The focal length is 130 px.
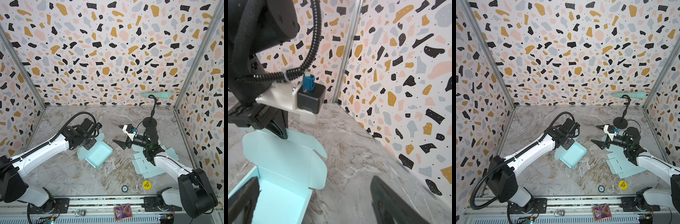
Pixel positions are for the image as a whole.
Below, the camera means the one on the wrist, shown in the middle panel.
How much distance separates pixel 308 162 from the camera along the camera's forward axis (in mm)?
260

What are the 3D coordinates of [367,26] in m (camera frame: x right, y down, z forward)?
(0.134, -0.416, 0.688)

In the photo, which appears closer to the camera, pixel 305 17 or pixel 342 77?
pixel 305 17

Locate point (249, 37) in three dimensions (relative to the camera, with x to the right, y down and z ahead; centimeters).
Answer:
(-8.6, -6.6, 10.5)

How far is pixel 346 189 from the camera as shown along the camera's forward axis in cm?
37.2

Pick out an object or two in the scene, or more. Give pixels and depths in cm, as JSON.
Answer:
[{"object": "box", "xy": [281, 203], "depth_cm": 27.9}]

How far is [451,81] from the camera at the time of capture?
45.7cm

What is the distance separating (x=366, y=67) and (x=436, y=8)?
0.993ft

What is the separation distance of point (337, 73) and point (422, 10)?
462 mm

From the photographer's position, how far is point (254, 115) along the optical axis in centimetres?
14.6

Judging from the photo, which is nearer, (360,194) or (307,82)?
(307,82)

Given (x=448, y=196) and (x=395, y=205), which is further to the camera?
(x=448, y=196)

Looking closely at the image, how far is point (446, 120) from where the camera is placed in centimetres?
47.0

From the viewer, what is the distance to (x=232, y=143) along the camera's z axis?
0.36 metres

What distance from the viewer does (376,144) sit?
605 mm

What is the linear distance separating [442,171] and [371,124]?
29.3 centimetres

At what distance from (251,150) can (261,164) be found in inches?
1.74

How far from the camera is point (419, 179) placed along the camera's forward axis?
527 millimetres
